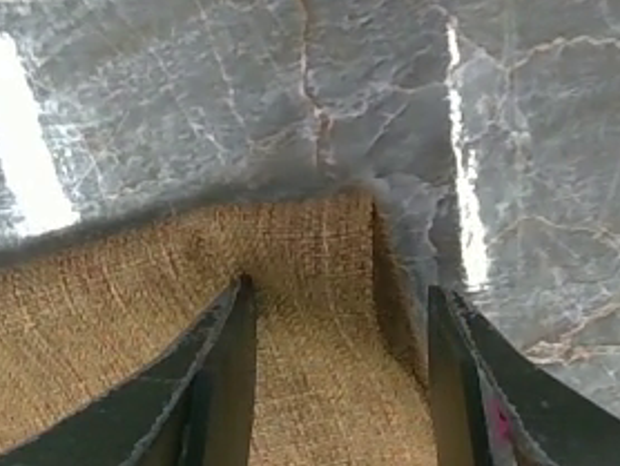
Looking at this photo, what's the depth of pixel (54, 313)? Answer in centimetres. 15.5 centimetres
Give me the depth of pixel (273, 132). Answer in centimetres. 14.7 centimetres
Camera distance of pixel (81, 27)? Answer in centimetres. 14.0 centimetres
